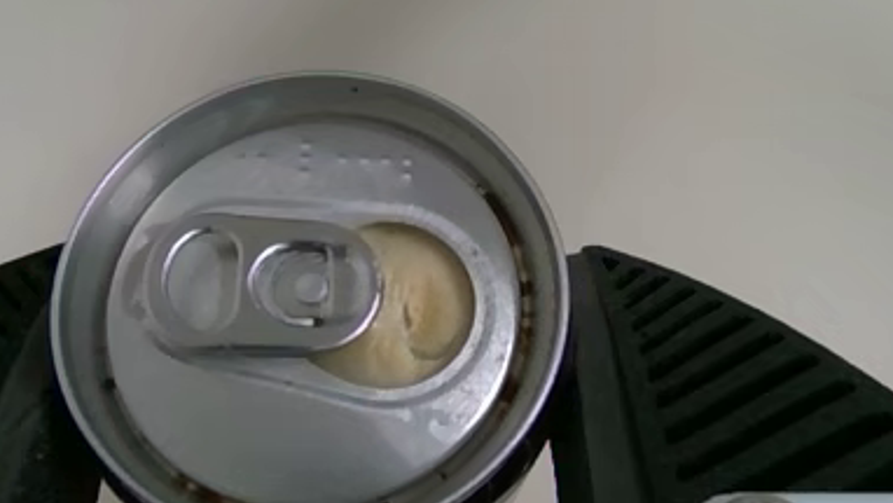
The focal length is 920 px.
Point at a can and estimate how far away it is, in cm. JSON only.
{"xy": [258, 270], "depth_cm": 10.1}
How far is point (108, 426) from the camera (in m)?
0.098
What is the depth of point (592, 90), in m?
0.362
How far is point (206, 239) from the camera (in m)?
0.106
